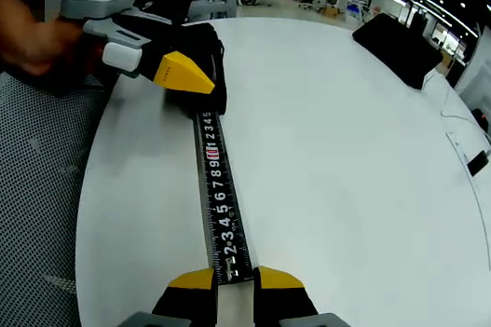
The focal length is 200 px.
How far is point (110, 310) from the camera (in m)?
0.10
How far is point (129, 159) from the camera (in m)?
0.17
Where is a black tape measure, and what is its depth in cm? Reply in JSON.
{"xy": [225, 229], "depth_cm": 12.3}
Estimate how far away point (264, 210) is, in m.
0.14
